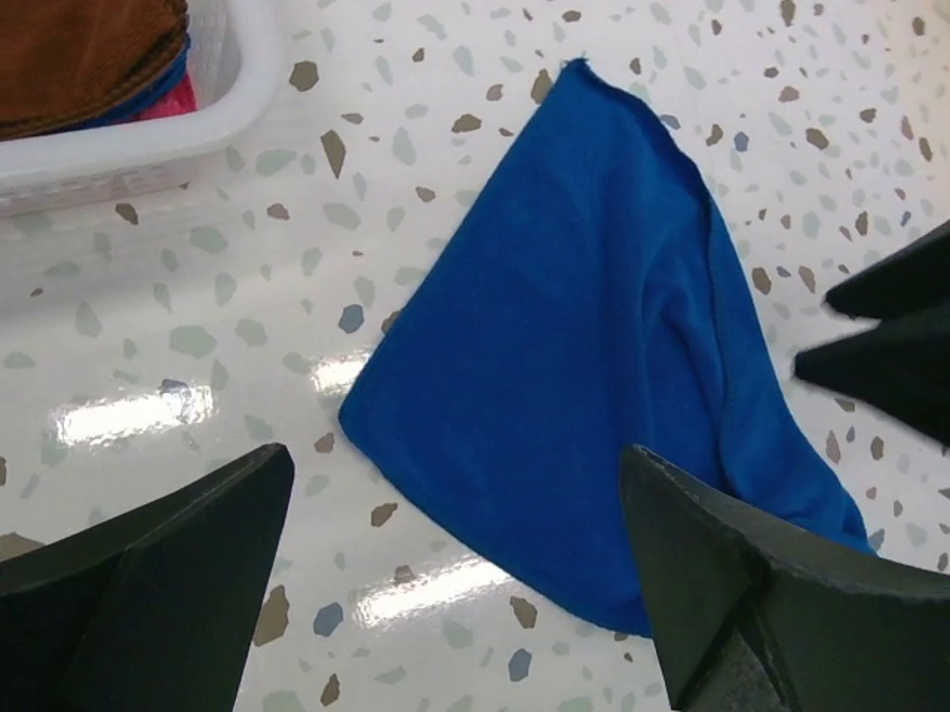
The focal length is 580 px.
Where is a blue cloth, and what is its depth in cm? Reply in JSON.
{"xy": [582, 325], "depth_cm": 33.0}
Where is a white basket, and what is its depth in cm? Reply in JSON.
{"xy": [110, 162], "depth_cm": 17.8}
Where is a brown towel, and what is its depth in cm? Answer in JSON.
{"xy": [77, 58], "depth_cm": 22.2}
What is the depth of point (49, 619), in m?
0.065
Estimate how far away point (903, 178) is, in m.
0.442
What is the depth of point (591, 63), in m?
0.368
